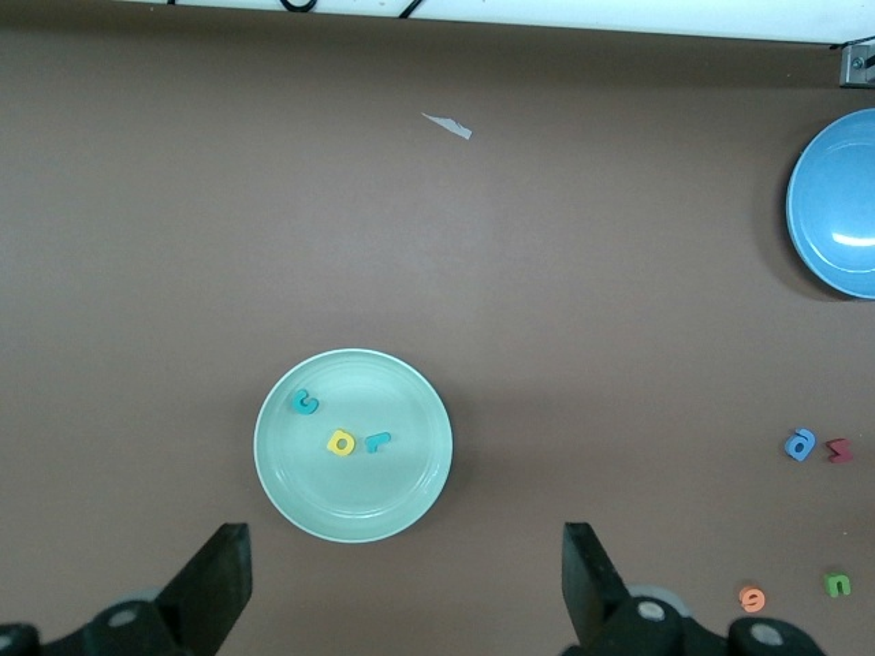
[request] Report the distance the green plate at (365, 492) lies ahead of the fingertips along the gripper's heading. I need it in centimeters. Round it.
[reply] Roughly 38 centimeters ahead of the tips.
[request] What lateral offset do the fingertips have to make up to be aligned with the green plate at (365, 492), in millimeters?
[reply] It's 70 millimeters left.
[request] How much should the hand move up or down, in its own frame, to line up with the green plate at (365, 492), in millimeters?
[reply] The gripper should go 138 millimeters down.
